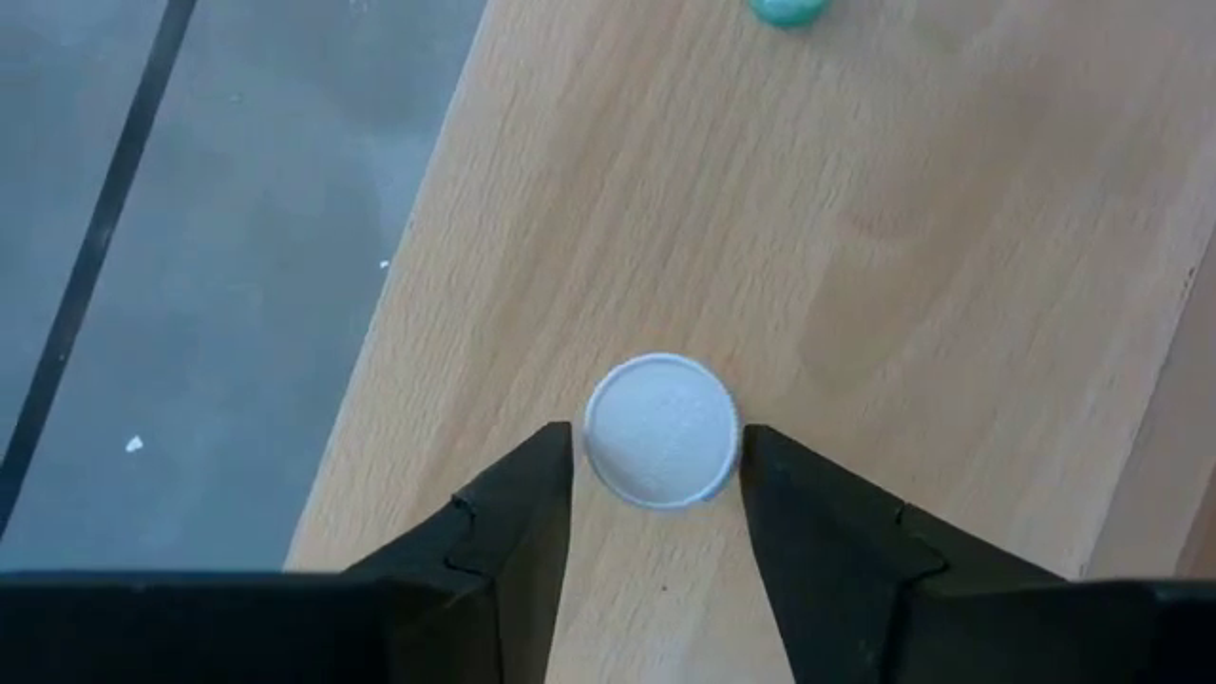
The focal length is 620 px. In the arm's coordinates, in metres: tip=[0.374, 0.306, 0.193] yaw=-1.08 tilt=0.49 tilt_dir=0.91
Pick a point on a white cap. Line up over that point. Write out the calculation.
White cap: at (660, 420)
Where the gripper would land: (668, 454)
Error right in the picture ≈ 0.000 m
Error up in the picture ≈ 0.006 m
Picture right, in the arm's axes = (cos(yaw), sin(yaw)) = (cos(-1.08), sin(-1.08)) = (0.471, -0.882)
Picture up, in the arm's axes = (-sin(yaw), cos(yaw)) = (0.882, 0.471)
Move = error right * picture right + error up * picture up = 0.000 * (0.471, -0.882) + 0.006 * (0.882, 0.471) = (0.005, 0.003) m
New position = tip + move = (0.374, 0.306) + (0.005, 0.003) = (0.379, 0.309) m
Distance to move = sqrt(0.005^2 + 0.003^2) = 0.006 m
Already lined up (within 0.02 m)? 0.006 < 0.02, so yes
